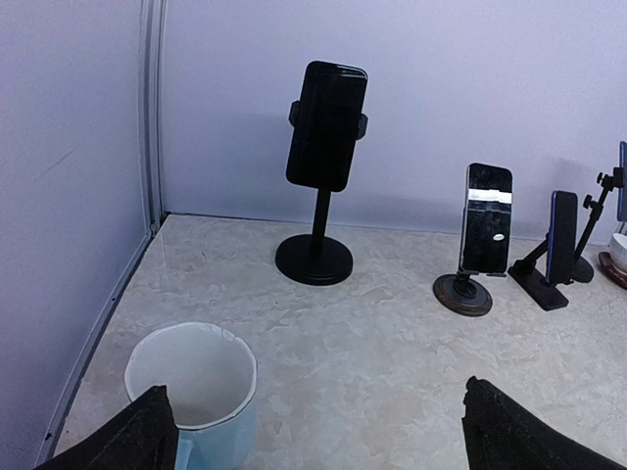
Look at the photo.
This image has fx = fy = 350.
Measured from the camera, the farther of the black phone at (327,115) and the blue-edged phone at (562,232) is the blue-edged phone.
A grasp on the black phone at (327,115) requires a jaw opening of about 72 mm.
